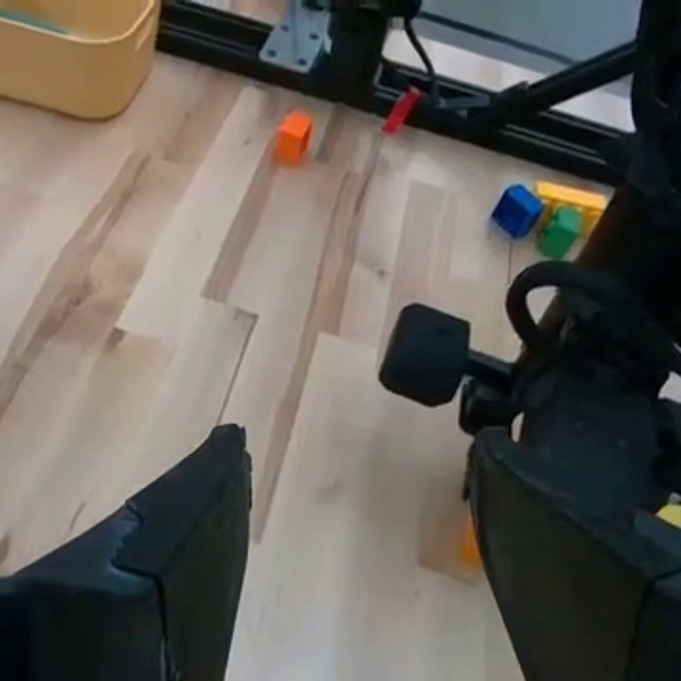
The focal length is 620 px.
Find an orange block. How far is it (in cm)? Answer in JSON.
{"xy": [294, 131], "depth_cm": 51.4}
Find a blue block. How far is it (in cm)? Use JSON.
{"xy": [517, 210], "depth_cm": 51.6}
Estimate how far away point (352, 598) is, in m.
0.330
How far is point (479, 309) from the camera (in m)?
0.471
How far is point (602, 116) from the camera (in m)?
0.661
